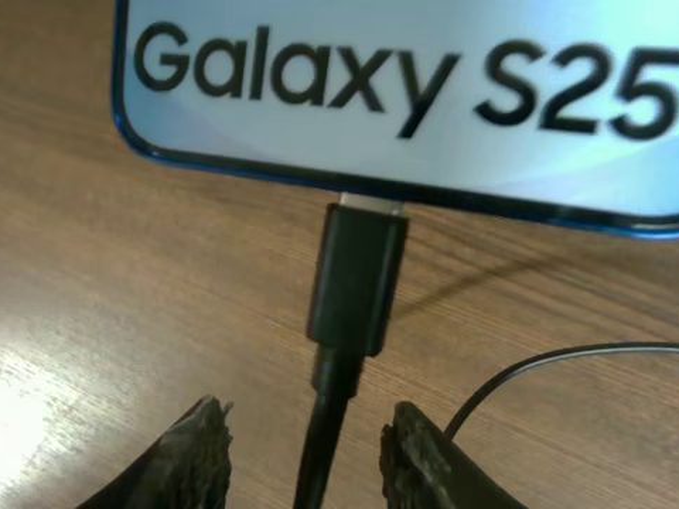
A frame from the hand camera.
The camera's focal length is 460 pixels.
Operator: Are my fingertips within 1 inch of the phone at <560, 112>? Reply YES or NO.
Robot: NO
